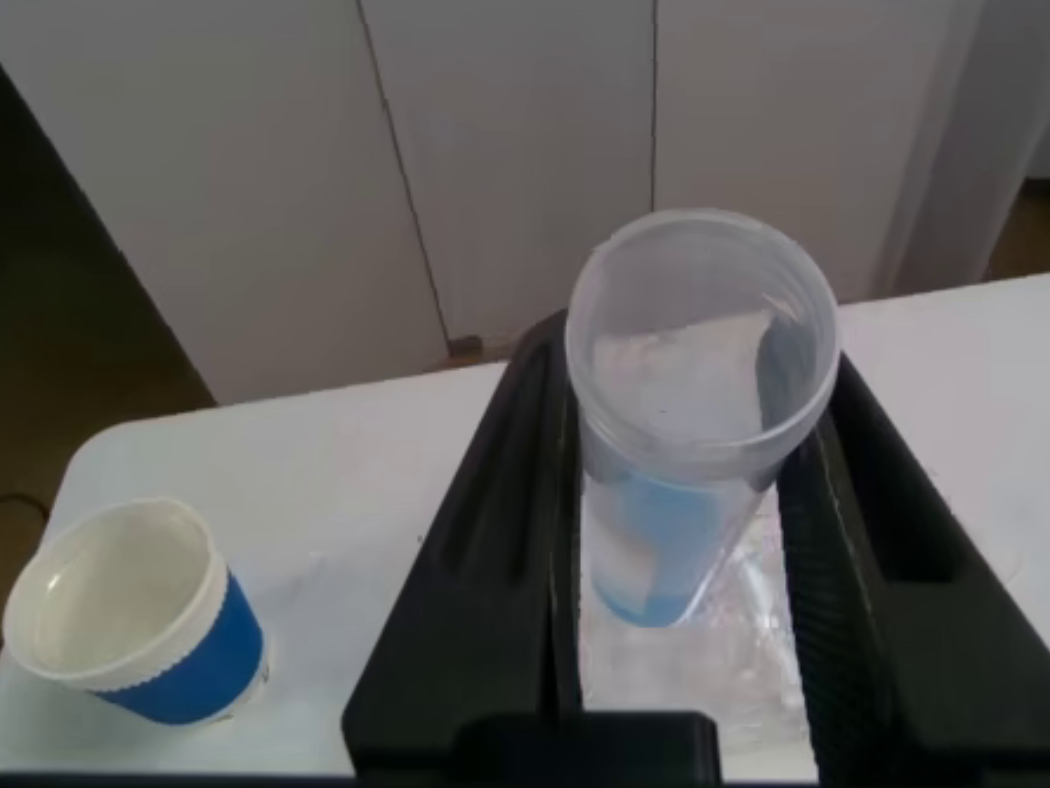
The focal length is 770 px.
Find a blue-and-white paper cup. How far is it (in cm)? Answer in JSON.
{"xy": [130, 624], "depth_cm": 30.8}
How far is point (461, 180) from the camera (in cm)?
120.8
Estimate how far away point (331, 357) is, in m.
1.321
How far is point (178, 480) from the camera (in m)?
0.438
